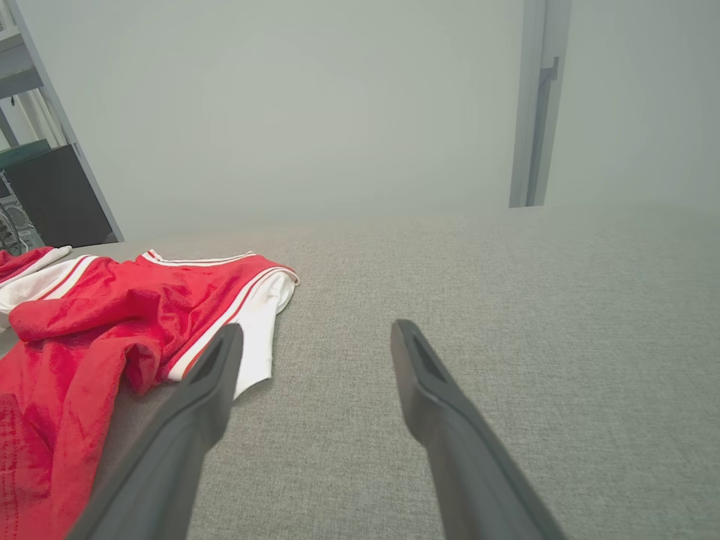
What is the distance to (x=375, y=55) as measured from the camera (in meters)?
0.69

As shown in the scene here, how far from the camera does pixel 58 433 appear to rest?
0.19 m

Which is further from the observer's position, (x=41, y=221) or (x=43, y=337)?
(x=41, y=221)

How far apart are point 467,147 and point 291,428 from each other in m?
0.68

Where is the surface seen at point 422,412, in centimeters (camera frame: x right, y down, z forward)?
(1.4, 3.2, 8.3)

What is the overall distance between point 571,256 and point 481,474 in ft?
1.14

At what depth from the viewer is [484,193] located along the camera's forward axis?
797 millimetres

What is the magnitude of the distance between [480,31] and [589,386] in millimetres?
637

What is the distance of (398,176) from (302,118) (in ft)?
0.74

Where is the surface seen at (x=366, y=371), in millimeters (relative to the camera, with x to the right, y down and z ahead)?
(4, 69, 249)

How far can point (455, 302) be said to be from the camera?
0.31 m

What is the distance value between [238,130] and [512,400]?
753mm

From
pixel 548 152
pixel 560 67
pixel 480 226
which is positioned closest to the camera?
pixel 480 226

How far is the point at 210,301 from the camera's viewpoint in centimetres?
29.7

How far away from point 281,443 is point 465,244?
27.7 cm

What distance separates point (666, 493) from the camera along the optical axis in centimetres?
17.6

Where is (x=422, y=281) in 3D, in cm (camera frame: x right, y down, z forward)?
(5.4, 1.1, 33.8)

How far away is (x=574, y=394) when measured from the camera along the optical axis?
0.744 feet

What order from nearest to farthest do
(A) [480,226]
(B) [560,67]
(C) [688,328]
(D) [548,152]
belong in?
(C) [688,328]
(A) [480,226]
(B) [560,67]
(D) [548,152]

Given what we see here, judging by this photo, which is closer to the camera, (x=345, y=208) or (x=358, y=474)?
(x=358, y=474)

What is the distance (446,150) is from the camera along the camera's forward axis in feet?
2.50

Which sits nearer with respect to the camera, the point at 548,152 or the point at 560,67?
the point at 560,67

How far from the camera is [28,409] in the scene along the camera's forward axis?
22.3 cm
